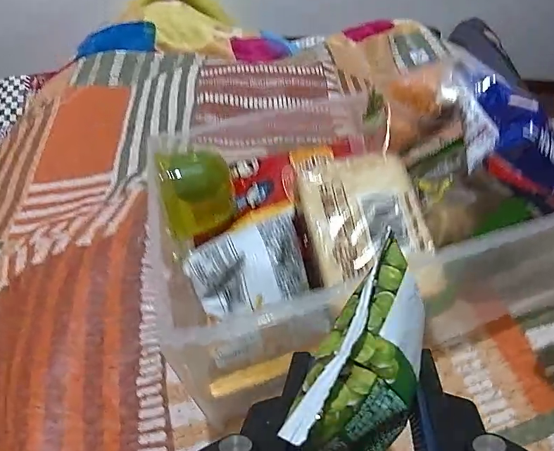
estimated 3D distance, the point at column 53, row 325 to the point at column 205, row 303 (centimetres) ... 12.7
estimated 3D distance, the point at column 108, row 414 to the point at column 281, row 320 (centimetres) ... 13.1
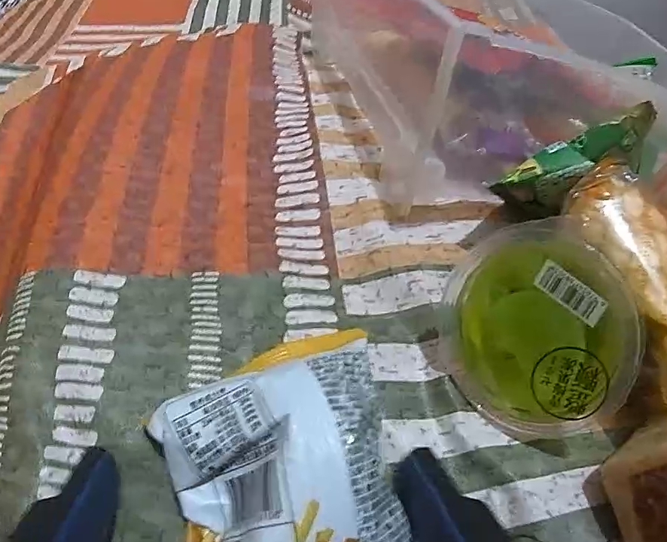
estimated 3D distance, the point at column 522, row 43 to the point at column 400, row 164 (centimetres) ... 6.7
estimated 3D distance, the point at column 413, row 387 to the point at column 129, row 405 (centimetres) ... 8.1
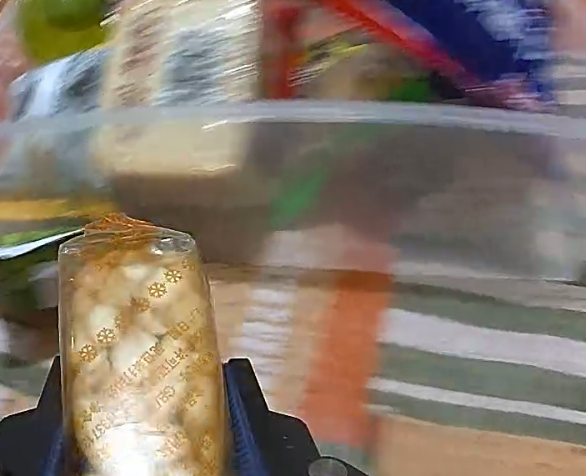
estimated 3D distance, the point at column 348, row 13 to the point at column 494, row 3 (centimetres) ... 4.6
estimated 3D distance, the point at column 102, row 317 to the point at column 407, row 448 (centimetres) ... 9.7
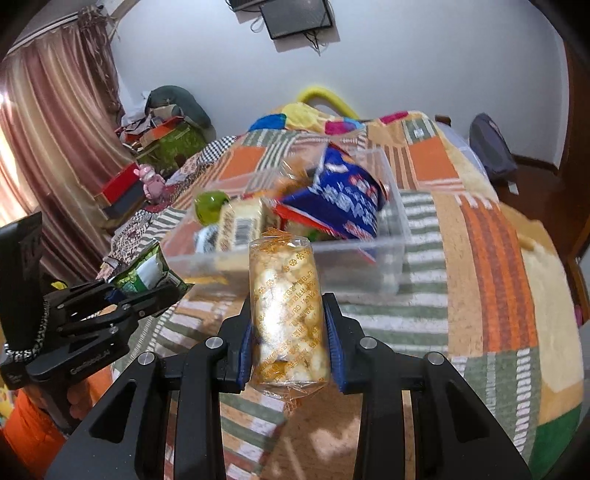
estimated 3D distance, the point at column 154, row 127 to the point at column 317, row 72 (centimetres) ... 123.5
estimated 3D distance, the point at column 413, row 183 to the point at column 352, row 166 (centimetres) ... 31.1
